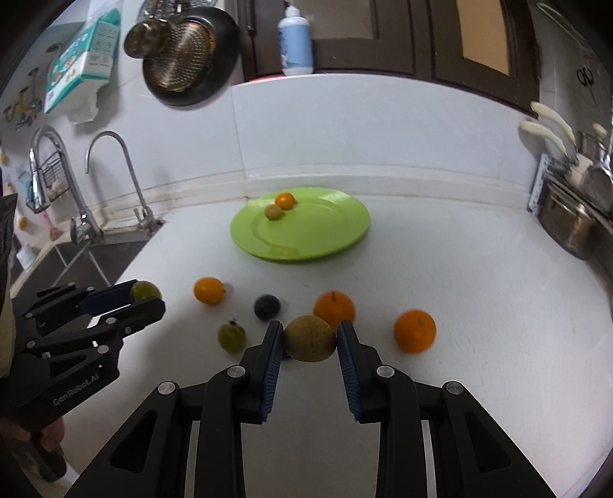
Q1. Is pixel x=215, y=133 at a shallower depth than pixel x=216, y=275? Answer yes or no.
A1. No.

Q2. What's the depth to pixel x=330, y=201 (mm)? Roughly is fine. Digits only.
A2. 415

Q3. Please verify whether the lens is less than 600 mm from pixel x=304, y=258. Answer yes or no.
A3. Yes.

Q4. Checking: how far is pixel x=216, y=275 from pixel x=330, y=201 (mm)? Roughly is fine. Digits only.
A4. 236

